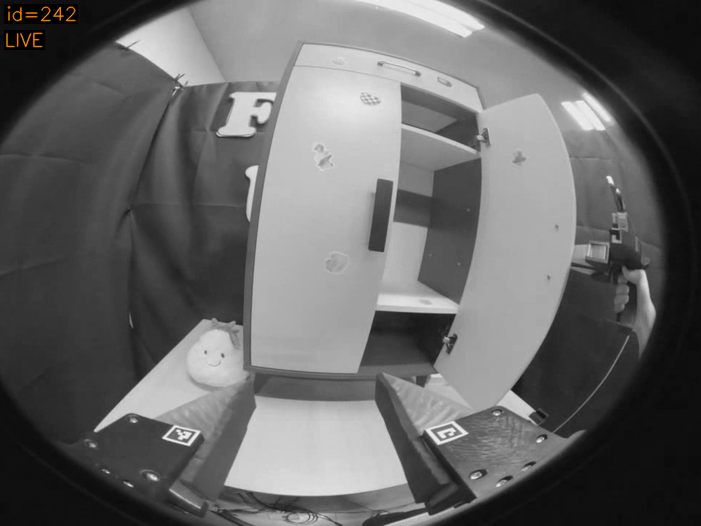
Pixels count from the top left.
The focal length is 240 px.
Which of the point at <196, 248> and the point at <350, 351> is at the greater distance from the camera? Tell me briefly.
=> The point at <196, 248> lies farther out.
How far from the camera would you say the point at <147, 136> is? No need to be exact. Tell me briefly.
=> It's about 23 in away.
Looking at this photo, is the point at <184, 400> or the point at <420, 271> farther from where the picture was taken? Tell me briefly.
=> The point at <420, 271> lies farther out.
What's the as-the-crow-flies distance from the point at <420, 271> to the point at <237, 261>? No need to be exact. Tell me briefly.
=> About 29 in.
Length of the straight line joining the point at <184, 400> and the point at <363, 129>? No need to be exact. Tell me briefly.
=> Roughly 35 in in a straight line.
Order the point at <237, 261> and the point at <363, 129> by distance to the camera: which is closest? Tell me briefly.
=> Looks like the point at <363, 129>.
